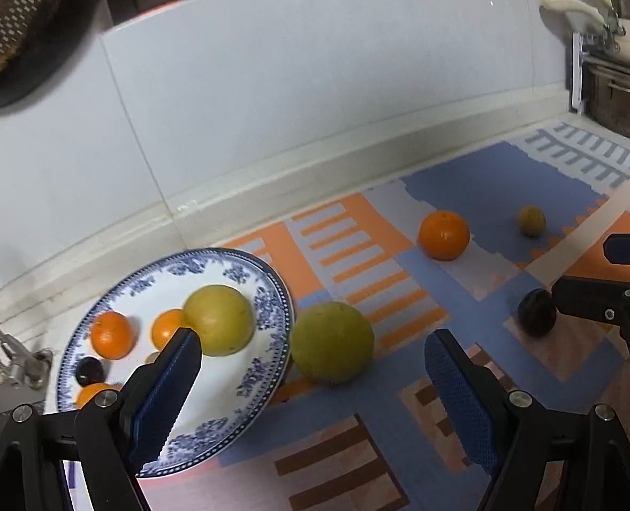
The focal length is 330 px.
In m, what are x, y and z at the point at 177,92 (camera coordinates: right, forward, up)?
(-0.128, 0.260, 0.151)

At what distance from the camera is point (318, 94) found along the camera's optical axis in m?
0.32

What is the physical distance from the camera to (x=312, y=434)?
0.17m

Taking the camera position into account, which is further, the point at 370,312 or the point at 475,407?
the point at 370,312

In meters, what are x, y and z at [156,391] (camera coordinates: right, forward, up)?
(-0.043, 0.077, -0.037)

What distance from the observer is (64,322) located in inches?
11.50

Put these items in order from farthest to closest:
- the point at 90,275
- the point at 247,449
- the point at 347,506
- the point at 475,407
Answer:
1. the point at 90,275
2. the point at 247,449
3. the point at 347,506
4. the point at 475,407

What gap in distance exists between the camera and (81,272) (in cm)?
29.6

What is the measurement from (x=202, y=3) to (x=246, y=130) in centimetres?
13.9

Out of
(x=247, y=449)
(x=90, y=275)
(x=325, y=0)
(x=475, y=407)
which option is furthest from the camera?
(x=90, y=275)

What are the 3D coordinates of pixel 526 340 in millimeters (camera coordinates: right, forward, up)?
(136, 176, -56)

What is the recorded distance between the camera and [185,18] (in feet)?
0.73

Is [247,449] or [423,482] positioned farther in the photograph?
[247,449]

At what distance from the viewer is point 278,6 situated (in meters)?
0.25

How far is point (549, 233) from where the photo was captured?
24.1 cm

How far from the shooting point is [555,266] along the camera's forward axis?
21.3 cm

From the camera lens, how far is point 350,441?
158mm

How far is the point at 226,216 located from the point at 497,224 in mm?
269

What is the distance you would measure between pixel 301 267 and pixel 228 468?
17.2 cm

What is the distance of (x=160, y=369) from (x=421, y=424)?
5.46 inches

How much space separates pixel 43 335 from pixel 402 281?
393 millimetres

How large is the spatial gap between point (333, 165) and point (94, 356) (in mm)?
309

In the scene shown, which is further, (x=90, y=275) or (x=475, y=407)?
(x=90, y=275)
